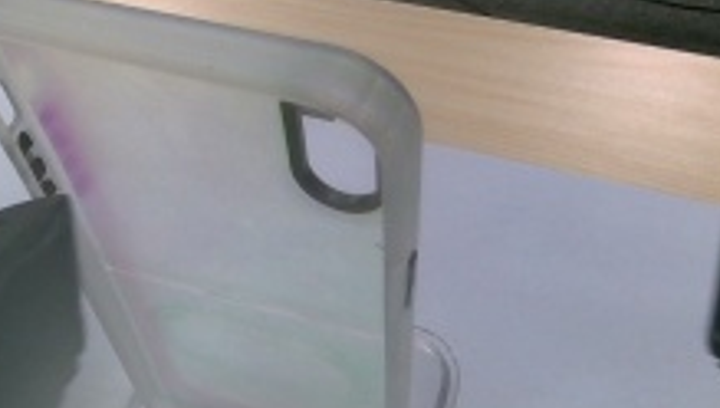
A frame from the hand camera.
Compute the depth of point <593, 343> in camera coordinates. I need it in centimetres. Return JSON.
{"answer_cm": 22.3}

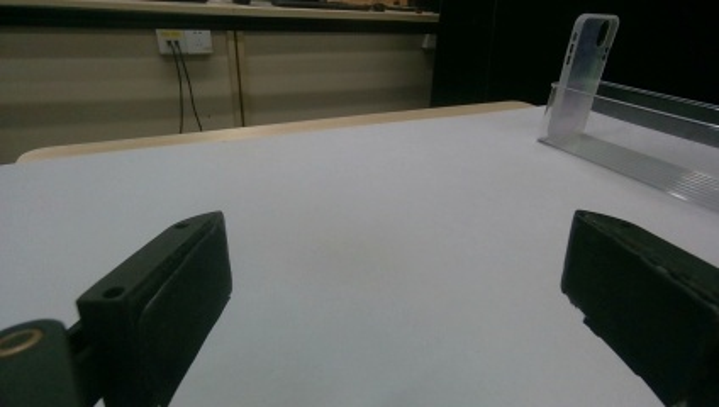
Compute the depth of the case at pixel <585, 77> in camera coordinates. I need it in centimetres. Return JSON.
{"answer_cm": 44.0}

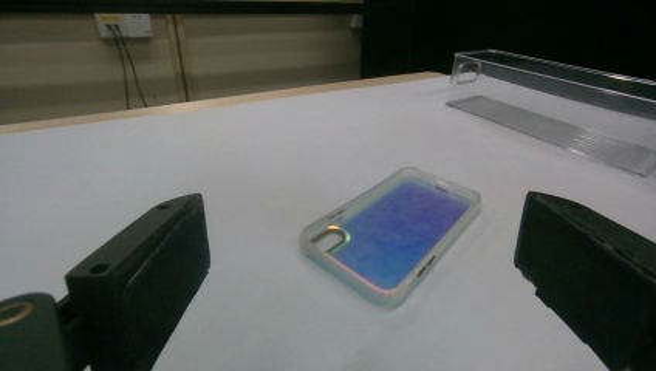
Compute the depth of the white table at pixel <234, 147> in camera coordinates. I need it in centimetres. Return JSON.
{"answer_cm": 34.1}

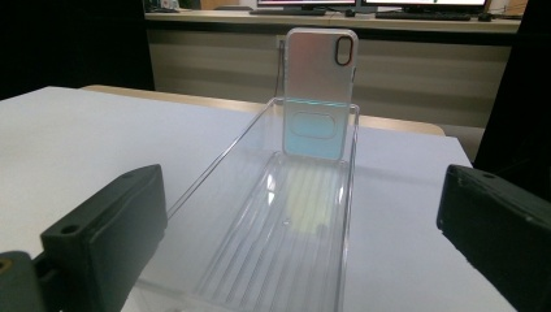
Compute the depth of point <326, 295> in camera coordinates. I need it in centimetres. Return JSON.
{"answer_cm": 19.4}

